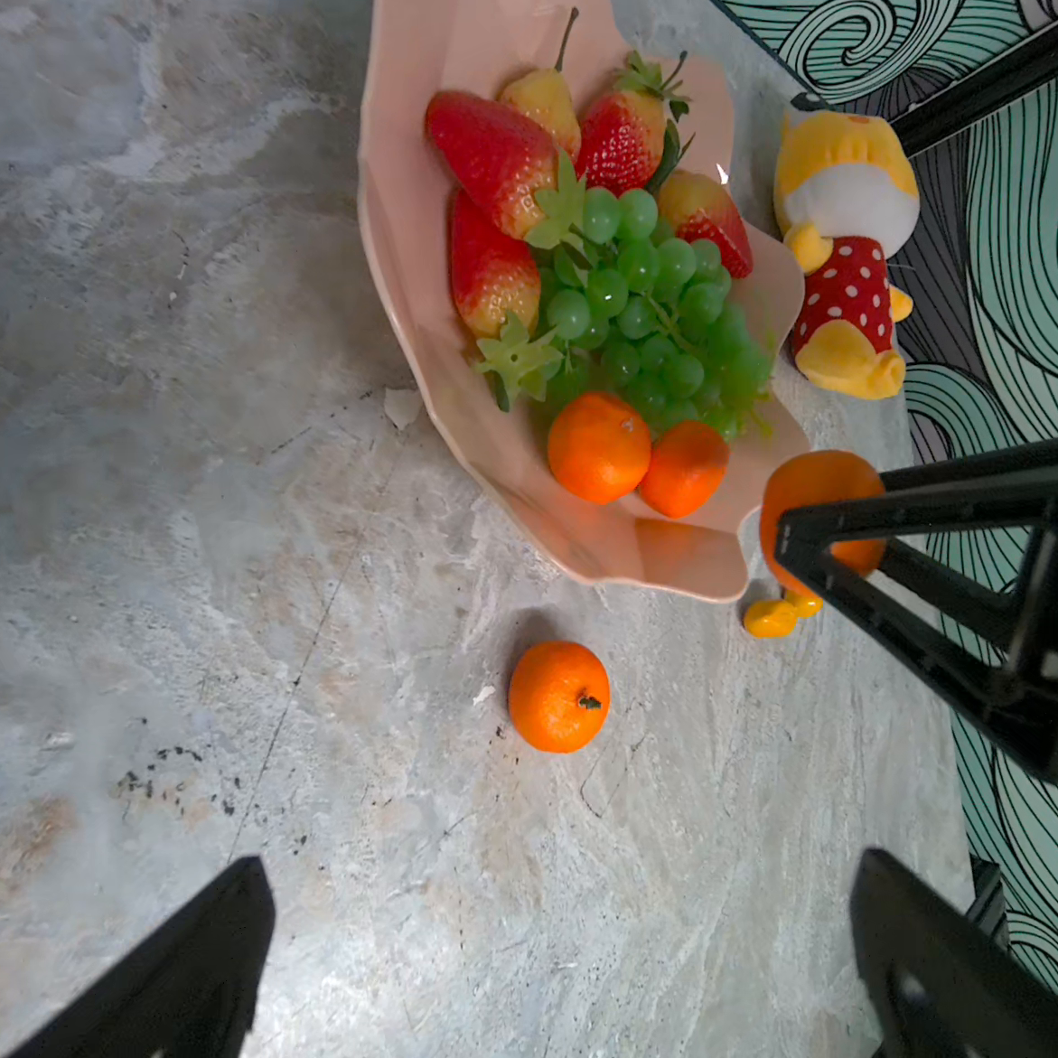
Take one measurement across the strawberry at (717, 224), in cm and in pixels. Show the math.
Actual size ≈ 5.1 cm
Edge pixels: (663, 184), (750, 248)
Size in pixels = √((750 − 663)² + (248 − 184)²) = 108 px
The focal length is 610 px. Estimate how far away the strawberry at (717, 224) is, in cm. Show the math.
Depth = focal length × actual size / size in pixels = 610 × 5.1 / 108 = 28.8 cm
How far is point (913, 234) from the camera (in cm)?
66.9
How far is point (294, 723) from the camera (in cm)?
19.8
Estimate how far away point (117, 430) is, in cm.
17.5
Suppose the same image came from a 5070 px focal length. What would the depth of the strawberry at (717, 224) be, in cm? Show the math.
Depth = focal length × actual size / size in pixels = 5070 × 5.1 / 108 = 239.4 cm
